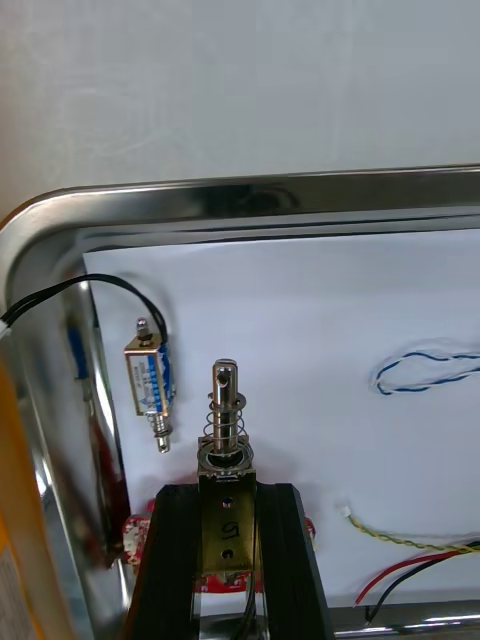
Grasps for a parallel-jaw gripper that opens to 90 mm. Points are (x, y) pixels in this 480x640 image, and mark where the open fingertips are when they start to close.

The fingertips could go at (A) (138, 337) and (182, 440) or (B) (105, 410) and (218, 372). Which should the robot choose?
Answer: B

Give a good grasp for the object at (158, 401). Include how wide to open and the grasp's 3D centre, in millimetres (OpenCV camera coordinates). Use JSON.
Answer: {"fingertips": [[109, 380], [199, 375]], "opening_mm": 38, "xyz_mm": [-32, 28, 164]}

